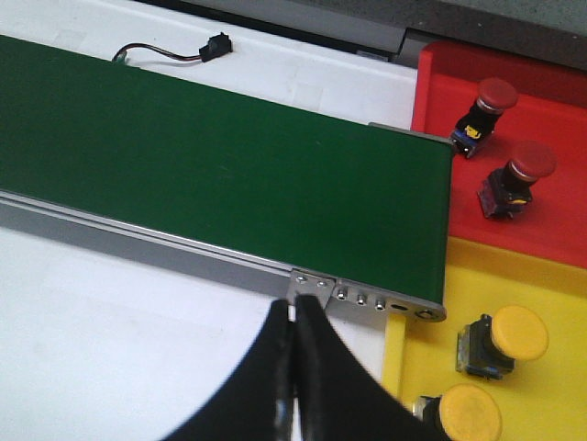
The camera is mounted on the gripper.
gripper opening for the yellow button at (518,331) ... 0.037 metres
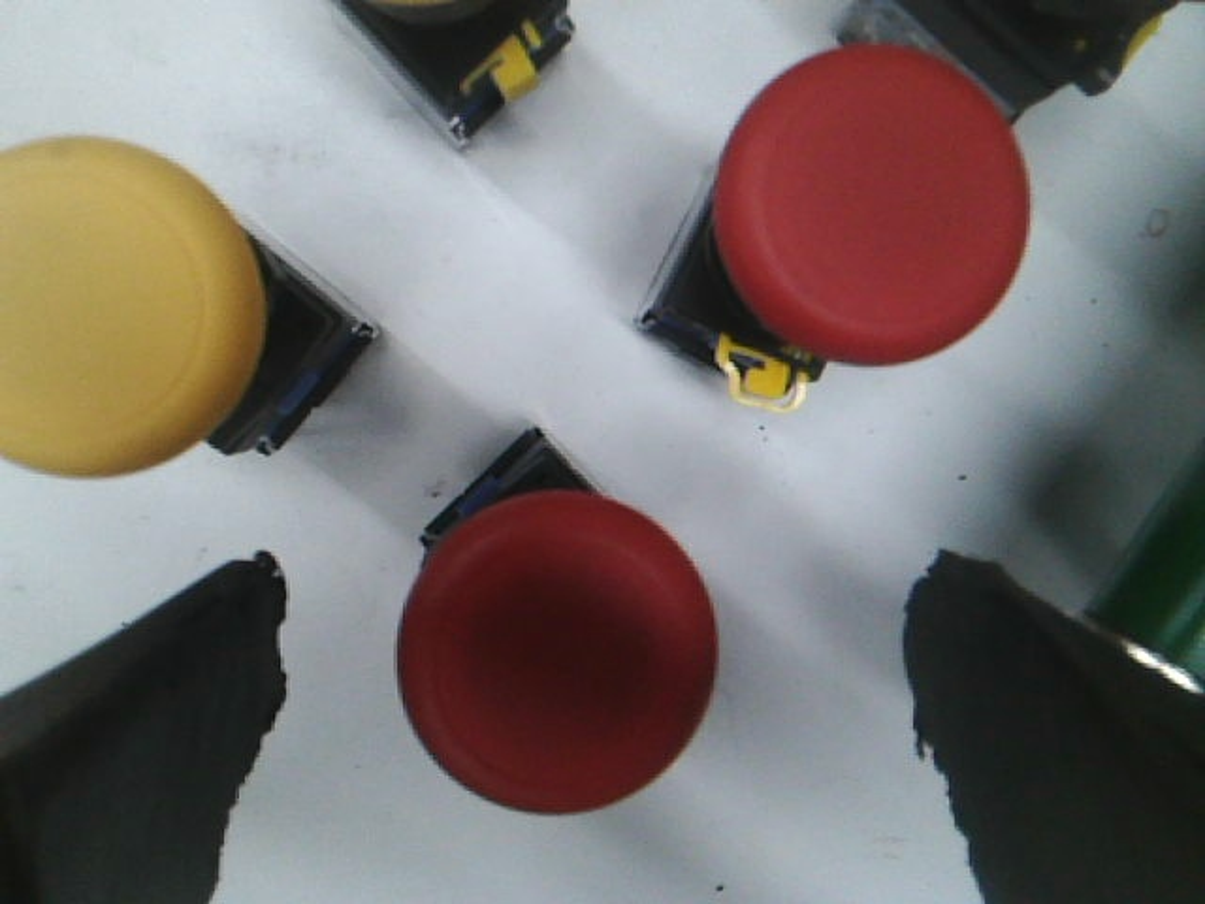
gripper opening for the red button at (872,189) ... 0.037 metres
